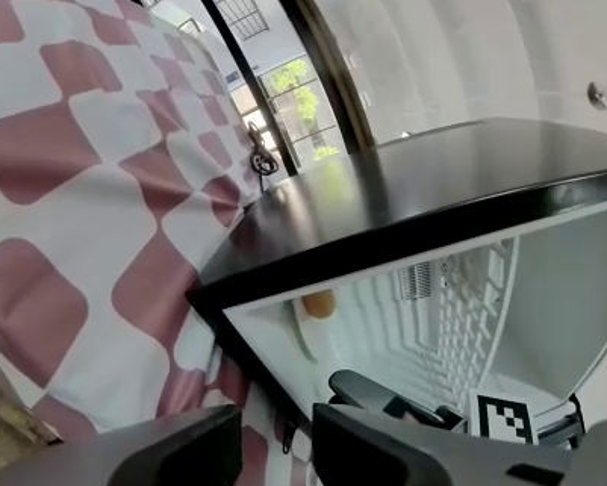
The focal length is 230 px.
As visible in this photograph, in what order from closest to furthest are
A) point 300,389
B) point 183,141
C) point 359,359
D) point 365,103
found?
point 300,389, point 183,141, point 359,359, point 365,103

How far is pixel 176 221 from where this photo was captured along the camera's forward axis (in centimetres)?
19.9

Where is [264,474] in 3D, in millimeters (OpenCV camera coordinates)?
(-37, 242, 161)

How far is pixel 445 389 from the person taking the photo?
326mm

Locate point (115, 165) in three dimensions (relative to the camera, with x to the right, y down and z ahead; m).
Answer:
(-0.143, -0.069, 0.148)

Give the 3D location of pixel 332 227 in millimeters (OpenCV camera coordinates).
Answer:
(17, -9, 141)

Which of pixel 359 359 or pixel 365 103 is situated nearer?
pixel 359 359

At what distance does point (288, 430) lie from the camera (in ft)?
0.75

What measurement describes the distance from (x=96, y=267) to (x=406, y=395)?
0.48 metres

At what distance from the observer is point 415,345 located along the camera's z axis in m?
0.43

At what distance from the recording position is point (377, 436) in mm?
53

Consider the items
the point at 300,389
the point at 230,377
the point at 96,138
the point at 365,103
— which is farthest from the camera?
the point at 365,103

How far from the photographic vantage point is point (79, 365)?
0.246 feet

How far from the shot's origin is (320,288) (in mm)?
133

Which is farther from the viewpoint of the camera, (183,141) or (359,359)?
(359,359)

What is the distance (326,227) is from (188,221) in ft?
0.48

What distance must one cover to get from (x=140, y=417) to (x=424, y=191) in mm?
227

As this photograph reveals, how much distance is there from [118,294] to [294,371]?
17.7 cm

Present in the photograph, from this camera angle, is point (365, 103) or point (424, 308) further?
point (365, 103)

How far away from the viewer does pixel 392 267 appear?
0.12 meters

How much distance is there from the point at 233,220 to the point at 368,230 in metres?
0.23

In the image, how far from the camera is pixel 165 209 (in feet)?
0.62

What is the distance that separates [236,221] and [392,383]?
0.41 m
